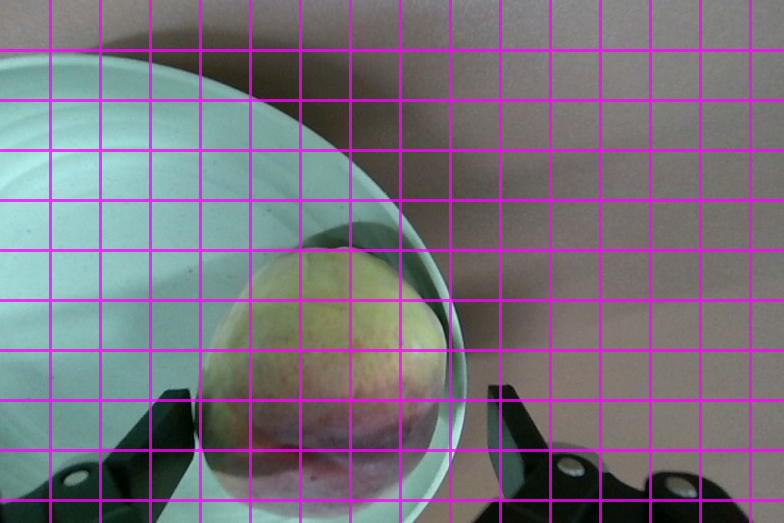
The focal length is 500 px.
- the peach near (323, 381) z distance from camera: 12.5 cm
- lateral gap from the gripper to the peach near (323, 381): 0.2 cm to the left
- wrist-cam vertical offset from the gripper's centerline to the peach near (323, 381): 2.2 cm up
